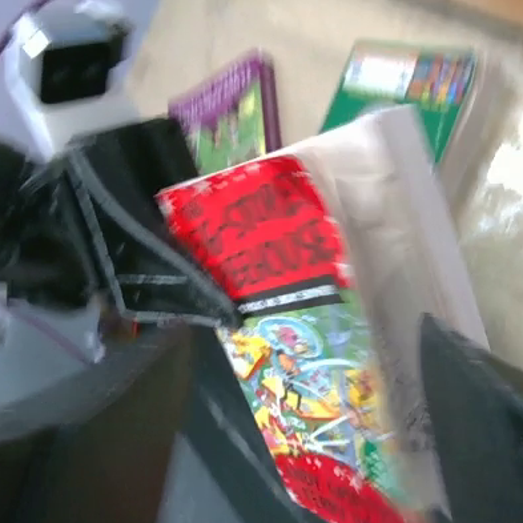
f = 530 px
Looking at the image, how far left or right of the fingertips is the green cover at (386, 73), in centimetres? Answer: From here, 6.2 centimetres to the right.
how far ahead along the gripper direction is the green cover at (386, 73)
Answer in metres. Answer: About 0.286 metres.
